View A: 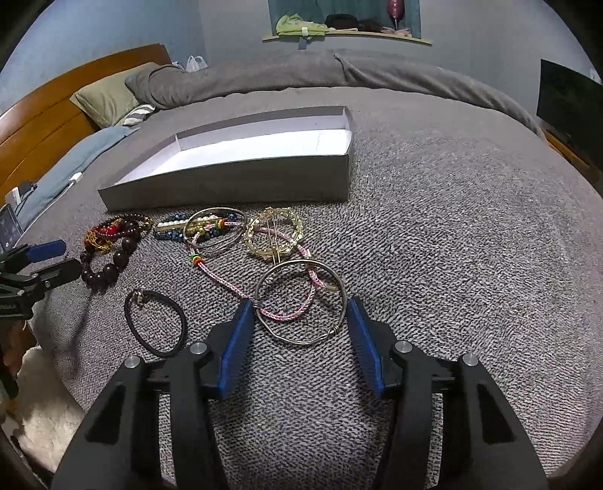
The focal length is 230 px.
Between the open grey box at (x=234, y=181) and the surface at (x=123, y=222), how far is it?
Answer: Roughly 0.131 m in a straight line.
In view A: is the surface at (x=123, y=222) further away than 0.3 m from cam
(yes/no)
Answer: no
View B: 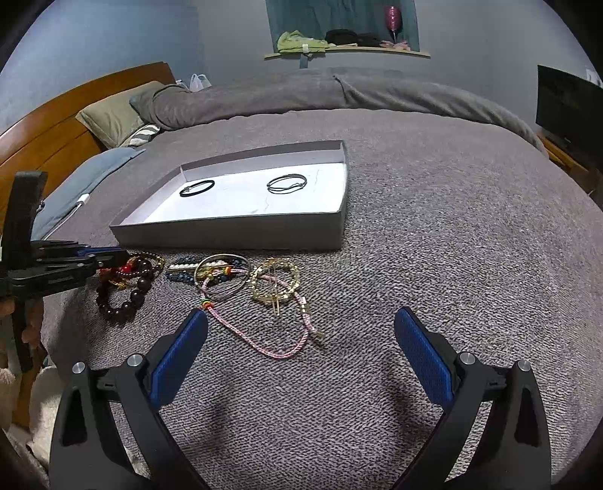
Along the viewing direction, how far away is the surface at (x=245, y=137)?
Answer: 0.544 m, roughly.
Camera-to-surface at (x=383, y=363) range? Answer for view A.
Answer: Depth: 0.069 m.
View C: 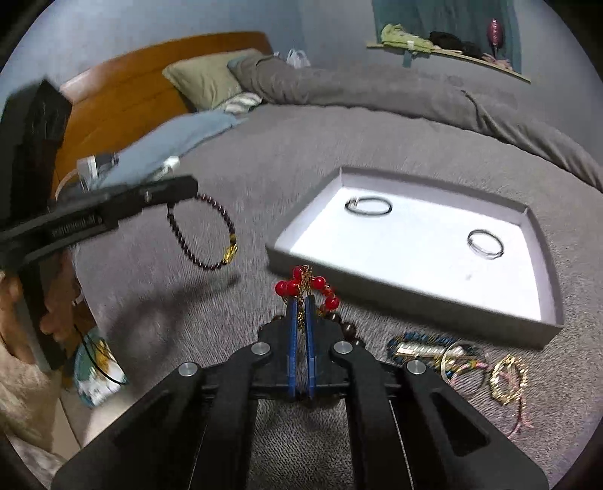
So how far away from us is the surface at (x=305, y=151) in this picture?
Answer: 0.460 m.
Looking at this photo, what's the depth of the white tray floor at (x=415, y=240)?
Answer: The white tray floor at (x=415, y=240) sits about 0.232 m away.
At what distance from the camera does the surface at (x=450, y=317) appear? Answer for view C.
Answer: Somewhere near 0.140 m.
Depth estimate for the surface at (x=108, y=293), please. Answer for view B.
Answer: About 0.187 m.
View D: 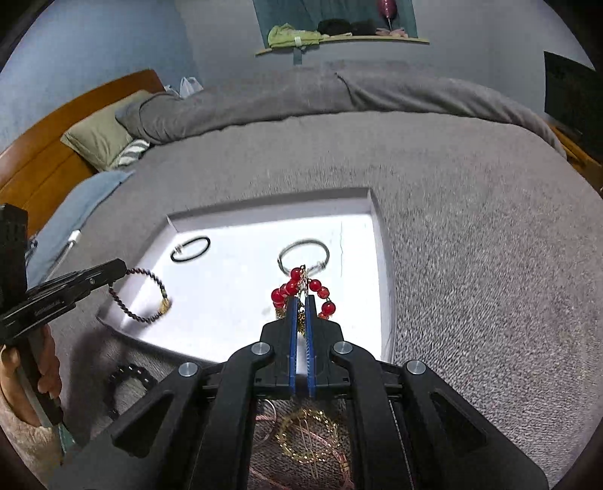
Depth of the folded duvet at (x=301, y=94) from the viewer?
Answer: Somewhere near 0.617 m.
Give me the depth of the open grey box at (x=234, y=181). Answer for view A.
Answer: About 0.165 m.
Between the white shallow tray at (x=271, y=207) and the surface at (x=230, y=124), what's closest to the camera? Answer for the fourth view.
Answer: The white shallow tray at (x=271, y=207), it seems.
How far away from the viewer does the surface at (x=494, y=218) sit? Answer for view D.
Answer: I'd estimate 0.202 m.
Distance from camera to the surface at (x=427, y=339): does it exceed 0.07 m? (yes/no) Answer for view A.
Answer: yes
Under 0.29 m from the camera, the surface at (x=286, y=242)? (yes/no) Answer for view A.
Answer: yes
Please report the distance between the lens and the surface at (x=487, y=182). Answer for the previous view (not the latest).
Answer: 0.297 m, roughly.
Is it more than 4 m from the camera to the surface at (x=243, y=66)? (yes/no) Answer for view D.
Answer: no
